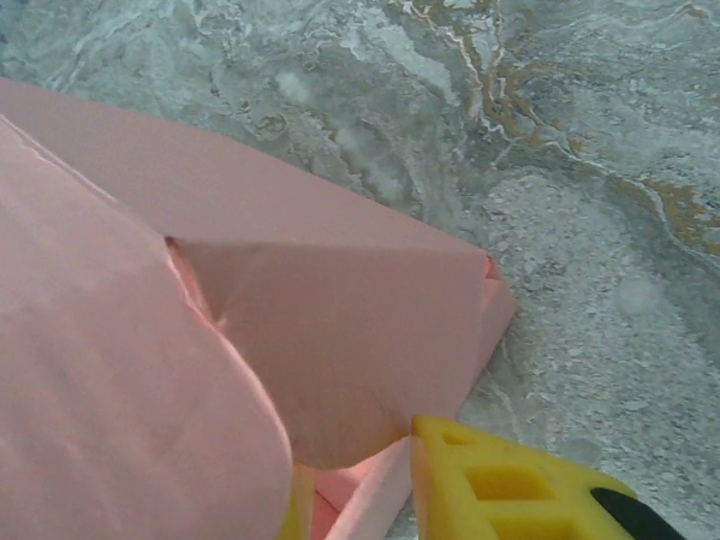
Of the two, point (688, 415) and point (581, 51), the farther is point (581, 51).
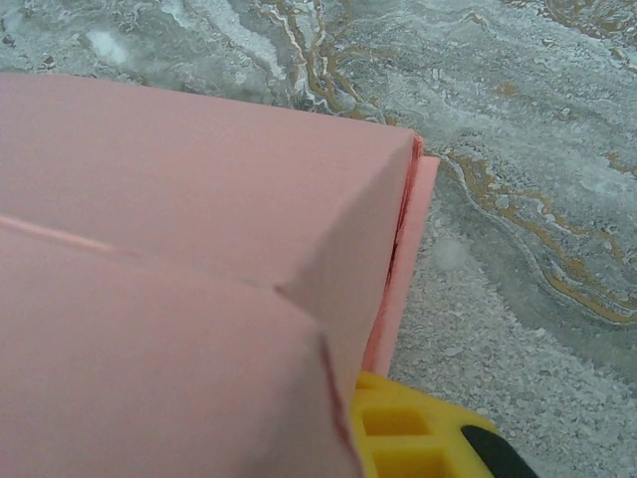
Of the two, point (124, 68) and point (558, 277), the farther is point (124, 68).
